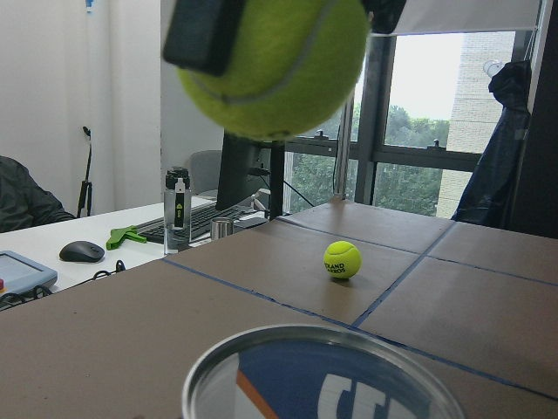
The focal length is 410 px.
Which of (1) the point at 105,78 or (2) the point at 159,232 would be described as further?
(1) the point at 105,78

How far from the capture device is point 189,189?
1040 mm

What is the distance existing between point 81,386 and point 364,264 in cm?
55.2

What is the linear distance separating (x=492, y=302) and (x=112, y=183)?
7.873 ft

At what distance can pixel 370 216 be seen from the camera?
1.226 metres

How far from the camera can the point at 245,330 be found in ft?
1.791

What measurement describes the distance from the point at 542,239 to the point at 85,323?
1.111 metres

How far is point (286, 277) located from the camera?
2.394 feet

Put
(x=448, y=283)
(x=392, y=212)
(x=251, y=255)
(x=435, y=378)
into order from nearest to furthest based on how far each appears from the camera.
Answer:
(x=435, y=378) → (x=448, y=283) → (x=251, y=255) → (x=392, y=212)

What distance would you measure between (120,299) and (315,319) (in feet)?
0.958

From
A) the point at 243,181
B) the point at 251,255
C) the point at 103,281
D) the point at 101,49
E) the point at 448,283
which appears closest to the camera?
the point at 103,281

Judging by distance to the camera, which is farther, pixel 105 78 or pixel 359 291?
pixel 105 78

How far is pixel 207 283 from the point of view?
684 millimetres

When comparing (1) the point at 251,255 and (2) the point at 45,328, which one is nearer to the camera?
(2) the point at 45,328

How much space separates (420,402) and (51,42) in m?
2.748

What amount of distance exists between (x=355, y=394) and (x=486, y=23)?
231.8 centimetres

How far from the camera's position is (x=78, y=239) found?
1.161 meters

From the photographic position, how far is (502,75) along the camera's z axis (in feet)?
6.866

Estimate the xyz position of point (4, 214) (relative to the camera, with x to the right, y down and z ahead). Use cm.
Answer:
(-93.1, 0.8, 137.0)

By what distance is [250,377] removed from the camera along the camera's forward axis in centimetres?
44.9

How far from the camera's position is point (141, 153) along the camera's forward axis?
2.415 meters

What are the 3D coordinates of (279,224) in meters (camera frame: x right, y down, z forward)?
(0.000, 0.034, 1.075)

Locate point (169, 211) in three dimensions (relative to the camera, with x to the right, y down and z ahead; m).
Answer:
(-0.277, 0.000, 1.025)
